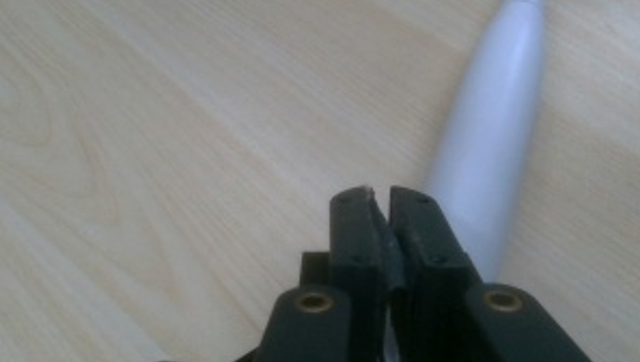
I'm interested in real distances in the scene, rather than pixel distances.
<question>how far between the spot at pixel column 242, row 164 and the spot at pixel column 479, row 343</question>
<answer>108 millimetres</answer>
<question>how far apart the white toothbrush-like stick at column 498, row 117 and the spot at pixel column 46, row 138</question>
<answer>155 millimetres</answer>
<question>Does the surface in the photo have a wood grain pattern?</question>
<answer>Yes, it does.</answer>
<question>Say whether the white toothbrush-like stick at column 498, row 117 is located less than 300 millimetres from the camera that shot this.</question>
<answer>yes</answer>
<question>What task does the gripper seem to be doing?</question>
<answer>Possibly reaching for a pale, smooth object</answer>
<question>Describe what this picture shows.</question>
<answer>A black gripper with its jaws close together is over a light wood-grain surface, next to a long, smooth, pale object that narrows toward the top of the picture.</answer>
